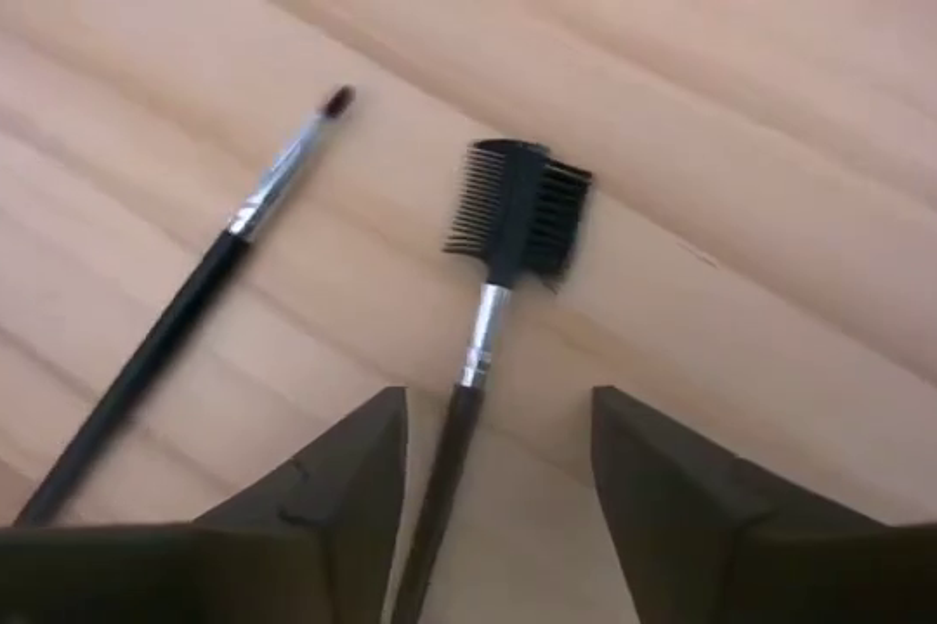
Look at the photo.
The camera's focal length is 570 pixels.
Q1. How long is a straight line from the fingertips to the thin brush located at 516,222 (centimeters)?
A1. 3.6 cm

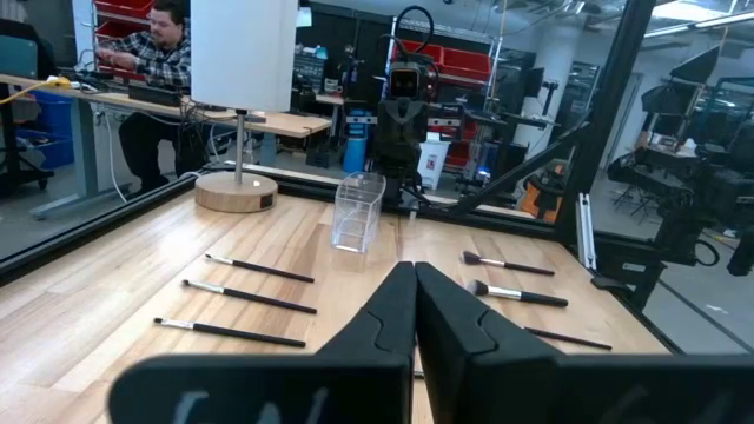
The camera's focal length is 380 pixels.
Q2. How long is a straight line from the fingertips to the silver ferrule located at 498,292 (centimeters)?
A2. 43.6 cm

